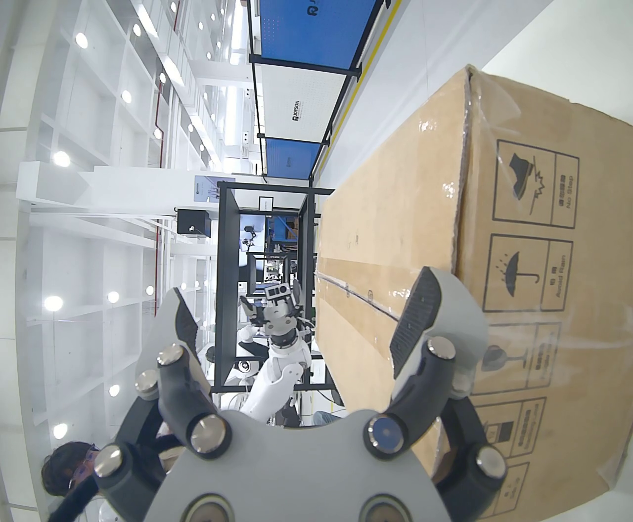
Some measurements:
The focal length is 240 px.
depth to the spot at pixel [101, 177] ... 301 centimetres.
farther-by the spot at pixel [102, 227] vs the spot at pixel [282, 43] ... 149 centimetres.
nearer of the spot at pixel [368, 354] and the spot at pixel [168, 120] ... The spot at pixel [368, 354].
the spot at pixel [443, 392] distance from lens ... 7 centimetres.
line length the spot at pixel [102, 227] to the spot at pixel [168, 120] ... 240 centimetres.
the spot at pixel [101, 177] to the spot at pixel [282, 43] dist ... 279 centimetres.
